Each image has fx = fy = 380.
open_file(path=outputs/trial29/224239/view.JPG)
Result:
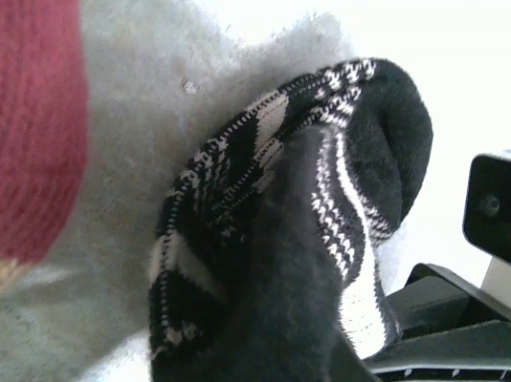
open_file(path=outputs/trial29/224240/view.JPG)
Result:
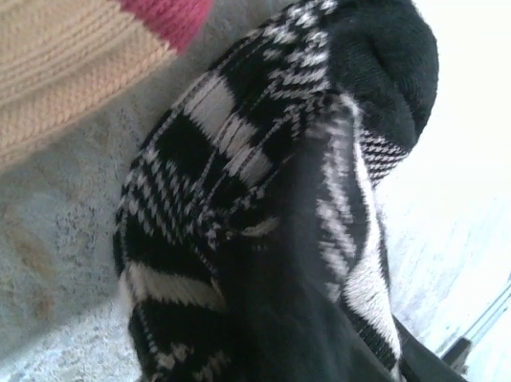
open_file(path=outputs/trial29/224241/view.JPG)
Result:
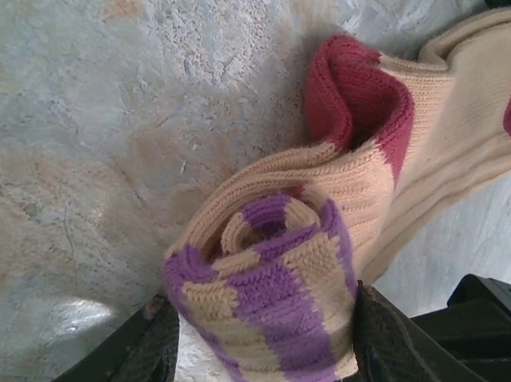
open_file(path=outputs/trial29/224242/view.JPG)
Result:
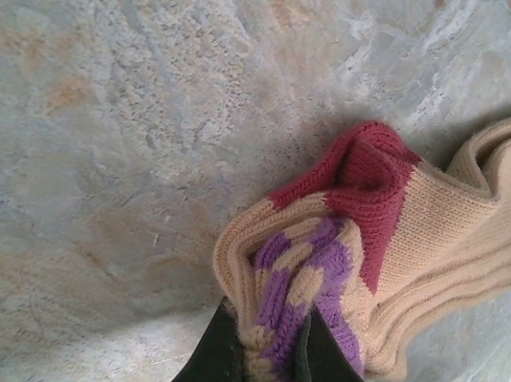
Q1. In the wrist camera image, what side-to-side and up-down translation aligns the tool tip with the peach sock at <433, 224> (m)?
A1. 0.052 meters to the right, 0.008 meters up

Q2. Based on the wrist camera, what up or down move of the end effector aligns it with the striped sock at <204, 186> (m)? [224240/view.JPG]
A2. 0.032 meters up

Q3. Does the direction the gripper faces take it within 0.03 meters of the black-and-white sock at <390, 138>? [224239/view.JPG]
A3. no

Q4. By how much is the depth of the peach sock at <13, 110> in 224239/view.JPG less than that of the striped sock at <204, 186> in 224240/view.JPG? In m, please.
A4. 0.047 meters

